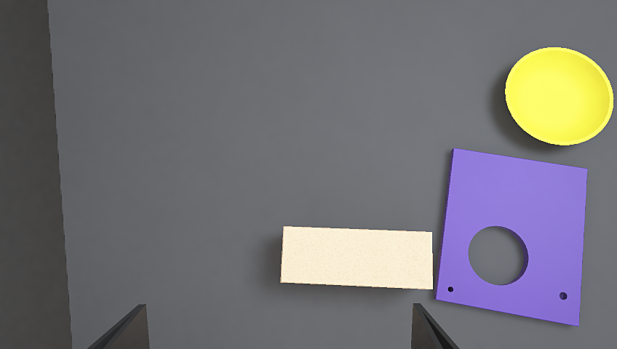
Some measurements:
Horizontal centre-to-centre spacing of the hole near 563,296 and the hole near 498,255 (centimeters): 5.7
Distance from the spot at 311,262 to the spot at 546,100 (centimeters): 25.0
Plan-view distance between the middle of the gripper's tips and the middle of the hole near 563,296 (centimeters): 19.6
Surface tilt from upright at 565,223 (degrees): 90
